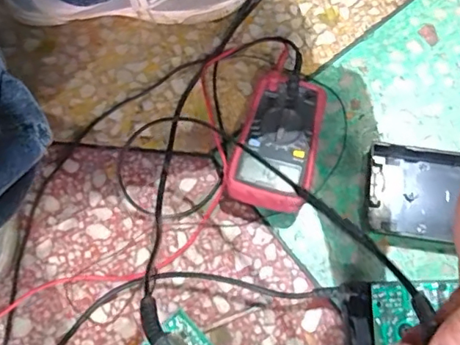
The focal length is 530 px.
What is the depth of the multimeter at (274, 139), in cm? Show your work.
Edges: (304, 80), (258, 210)
Actual size ~ 13.4 cm
Size in the image = sqrt((304 - 258)**2 + (210 - 80)**2) = 138 px
Distance from the camera = focal length * actual size / size in the image = 530 * 13.4 / 138 = 51.5 cm
